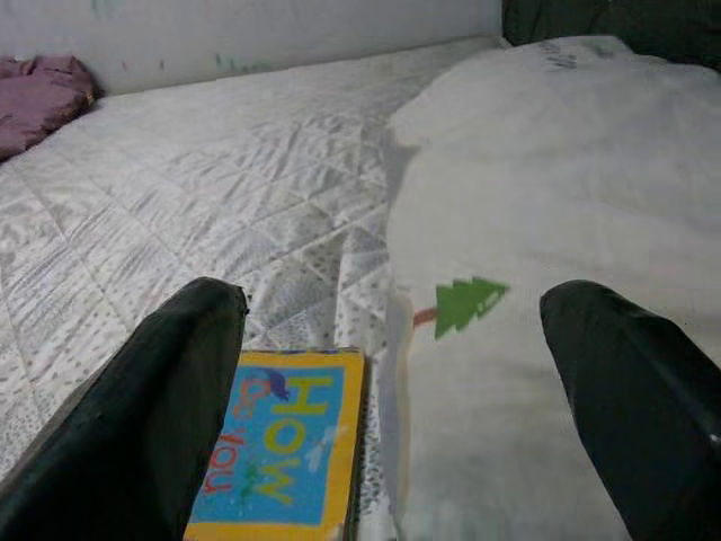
In this picture, how far from the camera is the book near (283, 458), in cm? Answer: 34.3
What distance separates the spot at (616, 194) from the camera, in cm? Answer: 25.3
In this image, is the spot at (338, 405) over 50 cm away from the camera? Answer: no
Is the spot at (495, 26) more in the foreground than the spot at (497, 227)? Answer: no
What distance is the spot at (328, 281) from the camera at, in cm? Answer: 52.0
I'd like the distance from the camera to the spot at (398, 487). In cm, please. Answer: 25.1
